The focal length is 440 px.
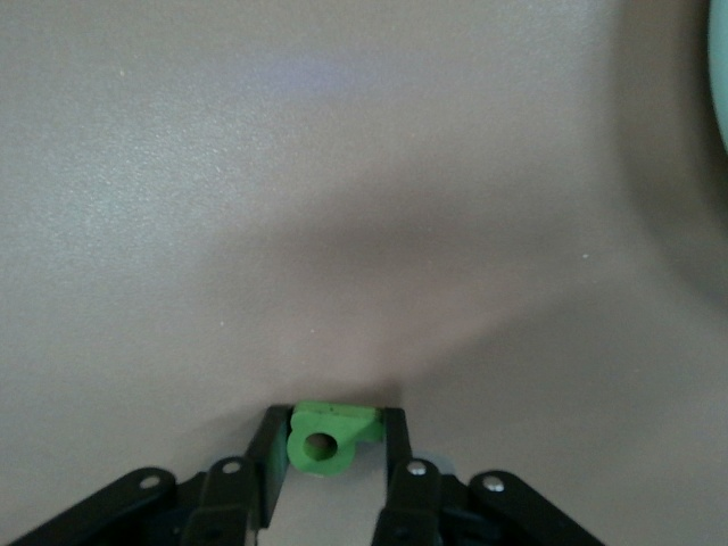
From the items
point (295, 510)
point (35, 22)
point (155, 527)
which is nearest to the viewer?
point (155, 527)

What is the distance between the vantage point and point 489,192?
14.9 cm

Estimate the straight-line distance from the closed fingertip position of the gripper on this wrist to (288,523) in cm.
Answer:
3.9

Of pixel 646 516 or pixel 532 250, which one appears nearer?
pixel 532 250

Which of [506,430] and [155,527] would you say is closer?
[155,527]

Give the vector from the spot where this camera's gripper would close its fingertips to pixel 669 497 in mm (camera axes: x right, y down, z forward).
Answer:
(131, 29, 9)

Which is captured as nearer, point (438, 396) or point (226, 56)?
point (226, 56)

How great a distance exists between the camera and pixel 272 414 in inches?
5.92

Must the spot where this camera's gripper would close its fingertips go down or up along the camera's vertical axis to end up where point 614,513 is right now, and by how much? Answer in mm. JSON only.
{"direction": "down", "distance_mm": 35}

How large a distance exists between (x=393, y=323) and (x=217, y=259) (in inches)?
2.49

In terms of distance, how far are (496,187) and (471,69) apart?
39 mm

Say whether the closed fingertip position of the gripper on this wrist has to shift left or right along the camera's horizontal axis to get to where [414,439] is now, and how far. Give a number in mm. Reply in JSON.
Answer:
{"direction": "right", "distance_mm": 28}

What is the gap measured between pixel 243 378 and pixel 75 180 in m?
0.09

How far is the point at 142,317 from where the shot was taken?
0.15 metres

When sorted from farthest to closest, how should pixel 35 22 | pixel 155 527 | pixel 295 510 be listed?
pixel 295 510 > pixel 35 22 > pixel 155 527

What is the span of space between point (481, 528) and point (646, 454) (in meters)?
0.11

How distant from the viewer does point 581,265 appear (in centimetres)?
15.5

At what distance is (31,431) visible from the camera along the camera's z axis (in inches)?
5.98

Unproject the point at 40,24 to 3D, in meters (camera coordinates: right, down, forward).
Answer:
(-0.099, -0.076, 0.132)

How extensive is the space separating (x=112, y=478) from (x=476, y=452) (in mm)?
133

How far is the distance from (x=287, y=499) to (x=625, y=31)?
200 mm

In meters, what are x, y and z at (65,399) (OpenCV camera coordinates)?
(-0.104, 0.043, 0.151)

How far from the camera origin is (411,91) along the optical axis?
0.14 meters

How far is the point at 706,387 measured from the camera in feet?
0.55

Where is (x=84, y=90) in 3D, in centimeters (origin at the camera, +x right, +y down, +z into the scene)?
(-8.8, -5.7, 13.6)

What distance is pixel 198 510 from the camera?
9.6 centimetres

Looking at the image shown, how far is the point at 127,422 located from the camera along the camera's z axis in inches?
6.05
